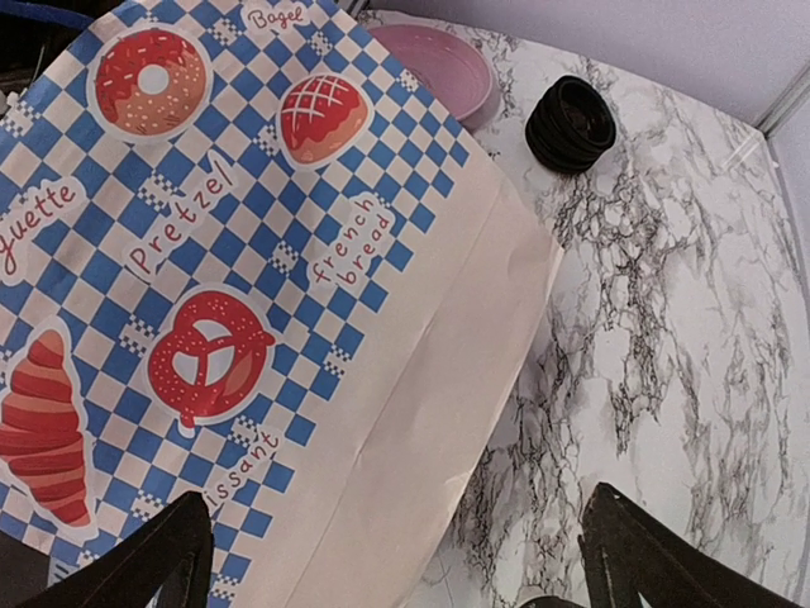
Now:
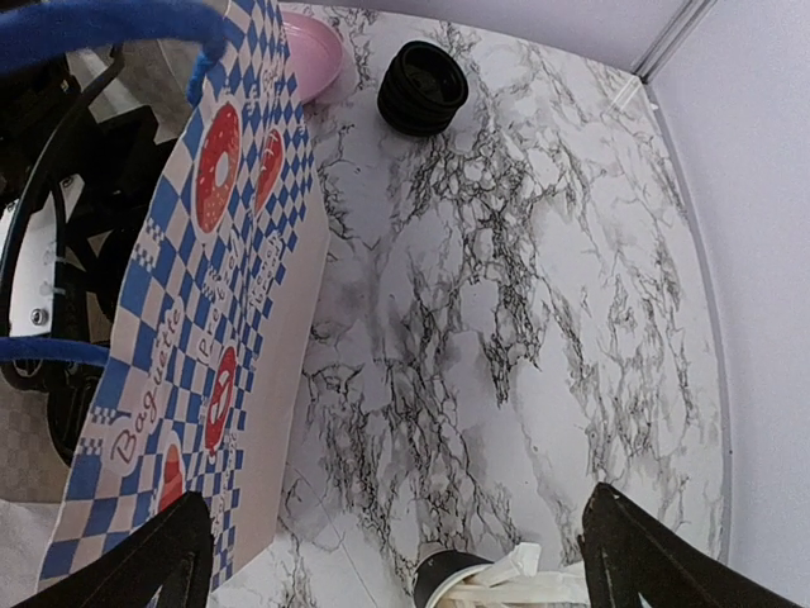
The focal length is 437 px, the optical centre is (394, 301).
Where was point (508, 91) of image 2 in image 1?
[645, 136]
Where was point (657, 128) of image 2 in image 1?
[778, 187]
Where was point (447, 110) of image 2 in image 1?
[596, 151]
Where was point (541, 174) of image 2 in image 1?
[674, 225]
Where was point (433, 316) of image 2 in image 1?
[567, 358]
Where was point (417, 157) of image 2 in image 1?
[560, 194]
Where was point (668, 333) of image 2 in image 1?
[775, 399]
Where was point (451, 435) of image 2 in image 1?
[569, 480]
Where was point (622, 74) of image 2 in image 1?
[746, 127]
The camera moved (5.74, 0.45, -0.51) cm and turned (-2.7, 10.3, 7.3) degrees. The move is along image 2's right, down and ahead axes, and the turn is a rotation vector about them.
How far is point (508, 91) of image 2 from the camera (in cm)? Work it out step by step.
Same point in image 1: (645, 136)
Lens distortion: too large to triangulate
Estimated depth ≈ 53.3 cm
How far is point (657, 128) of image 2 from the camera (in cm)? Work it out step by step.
Same point in image 1: (778, 187)
Lens distortion: too large to triangulate
Estimated depth ≈ 57.8 cm
